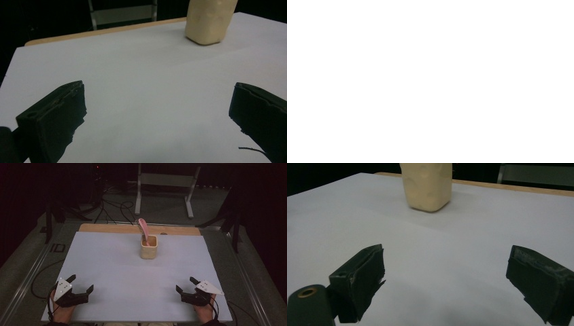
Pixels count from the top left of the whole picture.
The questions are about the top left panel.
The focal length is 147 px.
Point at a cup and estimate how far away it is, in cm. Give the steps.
Pixel: (208, 20)
Edges: (186, 22), (229, 22)
Span in pixels = 229 − 186 = 43 px
Physical span ≈ 9.8 cm
Distance from the camera = focal length × physical span / span in pixels = 147 × 9.8 / 43 = 33.5 cm
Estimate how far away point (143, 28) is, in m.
0.456
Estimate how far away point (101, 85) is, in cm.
23.9
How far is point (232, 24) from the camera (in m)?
0.496
